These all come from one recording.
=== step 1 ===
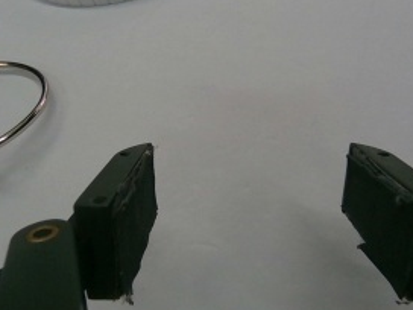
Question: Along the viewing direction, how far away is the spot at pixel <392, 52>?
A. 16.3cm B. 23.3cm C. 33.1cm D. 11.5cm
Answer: A

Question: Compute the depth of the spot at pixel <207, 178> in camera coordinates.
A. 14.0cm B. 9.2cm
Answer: A

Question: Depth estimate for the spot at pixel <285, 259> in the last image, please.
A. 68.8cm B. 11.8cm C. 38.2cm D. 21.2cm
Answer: B

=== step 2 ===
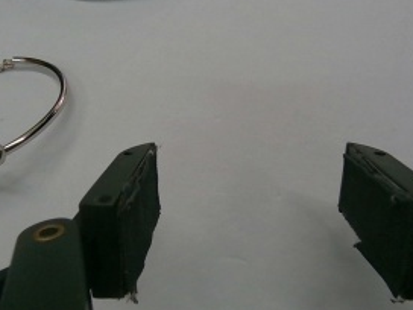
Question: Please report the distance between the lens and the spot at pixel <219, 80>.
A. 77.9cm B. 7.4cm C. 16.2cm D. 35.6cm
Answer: C

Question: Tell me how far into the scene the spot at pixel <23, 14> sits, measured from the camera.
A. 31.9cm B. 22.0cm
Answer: B

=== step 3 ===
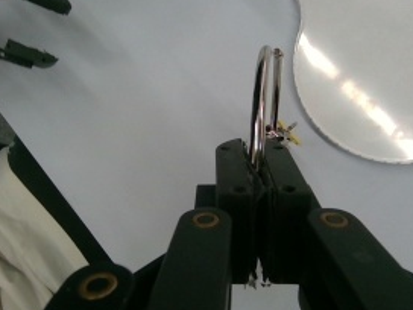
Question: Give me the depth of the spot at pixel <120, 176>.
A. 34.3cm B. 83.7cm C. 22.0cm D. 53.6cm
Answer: A

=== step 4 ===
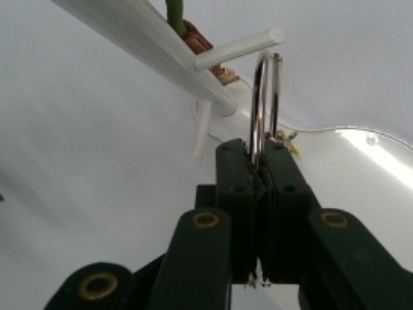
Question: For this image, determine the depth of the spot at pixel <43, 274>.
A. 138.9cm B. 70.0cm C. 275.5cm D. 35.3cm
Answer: D

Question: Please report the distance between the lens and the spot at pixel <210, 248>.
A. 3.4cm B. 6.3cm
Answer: B

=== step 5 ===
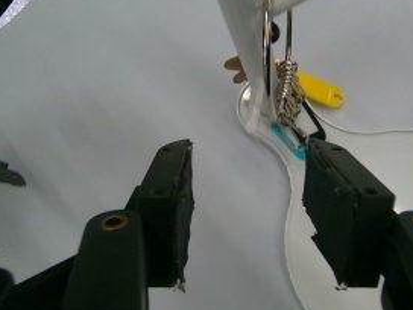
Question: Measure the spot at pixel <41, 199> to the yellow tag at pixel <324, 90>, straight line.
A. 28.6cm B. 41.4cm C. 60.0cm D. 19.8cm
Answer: A

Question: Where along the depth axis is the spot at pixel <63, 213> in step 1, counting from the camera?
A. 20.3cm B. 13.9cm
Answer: B

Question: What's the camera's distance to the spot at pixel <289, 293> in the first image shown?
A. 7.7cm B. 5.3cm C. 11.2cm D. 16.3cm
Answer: C

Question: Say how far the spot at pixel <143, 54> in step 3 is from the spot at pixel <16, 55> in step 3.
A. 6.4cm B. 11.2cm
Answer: B

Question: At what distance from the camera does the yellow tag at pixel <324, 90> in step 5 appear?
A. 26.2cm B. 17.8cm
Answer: A

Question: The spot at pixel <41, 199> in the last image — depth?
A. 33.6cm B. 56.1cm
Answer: A

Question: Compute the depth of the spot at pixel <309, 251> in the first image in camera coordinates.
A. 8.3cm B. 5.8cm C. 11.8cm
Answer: C

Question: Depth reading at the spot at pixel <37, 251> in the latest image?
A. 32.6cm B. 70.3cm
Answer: A

